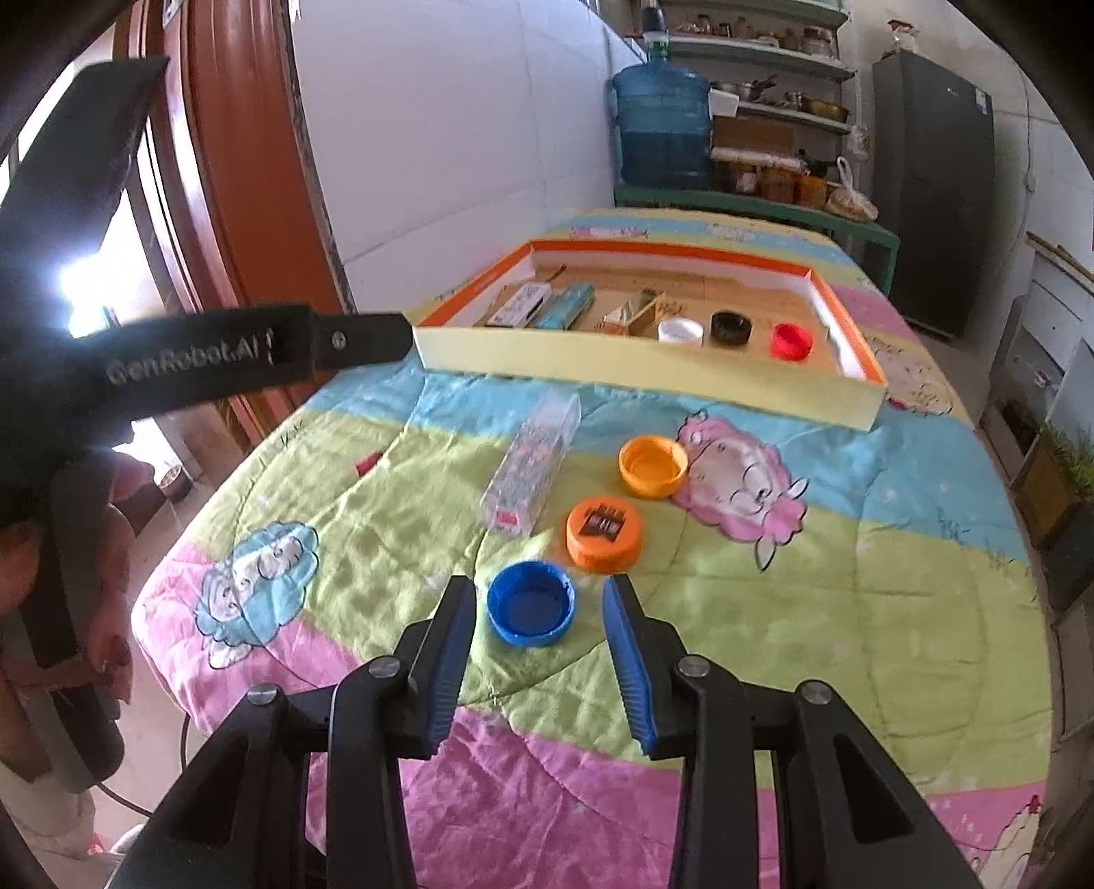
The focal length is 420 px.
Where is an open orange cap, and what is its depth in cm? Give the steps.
Pixel: (652, 467)
Edges: (618, 467), (688, 467)
Size in the image = 688 − 618 = 70 px
True size ≈ 3.2 cm
Depth = focal length × true size / size in the image = 420 × 3.2 / 70 = 19.2 cm
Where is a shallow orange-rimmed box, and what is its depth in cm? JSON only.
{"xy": [635, 356], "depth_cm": 22.3}
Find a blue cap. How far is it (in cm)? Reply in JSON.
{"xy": [532, 602], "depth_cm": 14.9}
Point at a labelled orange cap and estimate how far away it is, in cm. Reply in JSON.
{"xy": [604, 534], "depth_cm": 15.7}
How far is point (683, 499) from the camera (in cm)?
17.9
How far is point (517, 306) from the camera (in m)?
0.308
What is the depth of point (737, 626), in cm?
13.4
